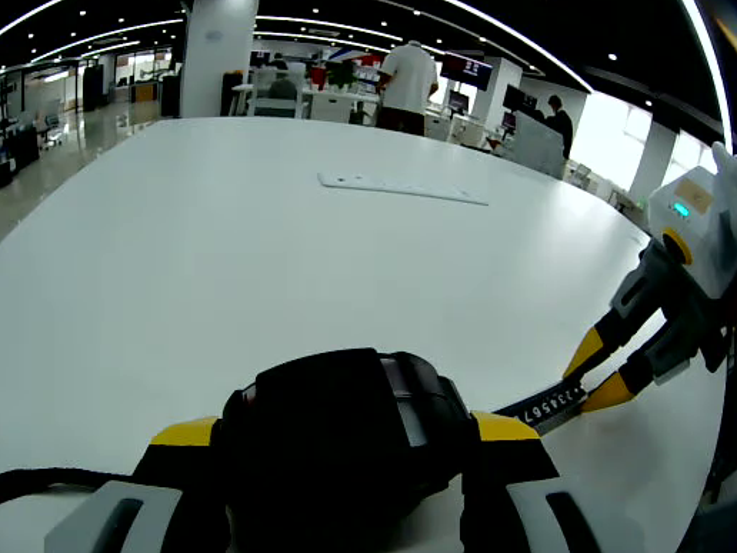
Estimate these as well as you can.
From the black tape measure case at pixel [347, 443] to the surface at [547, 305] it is 28.2cm.
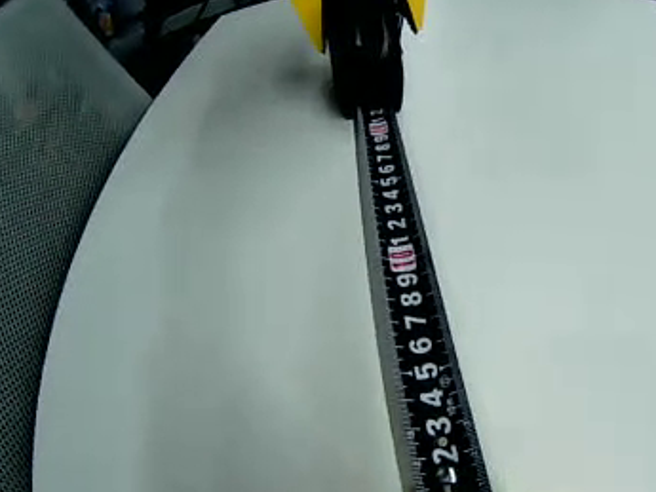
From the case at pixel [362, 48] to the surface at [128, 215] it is 18.2cm.
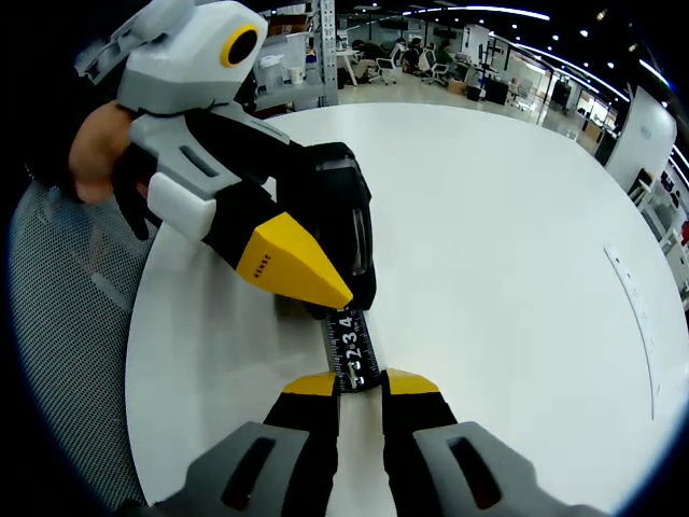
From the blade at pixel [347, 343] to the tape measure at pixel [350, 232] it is 5.8cm.
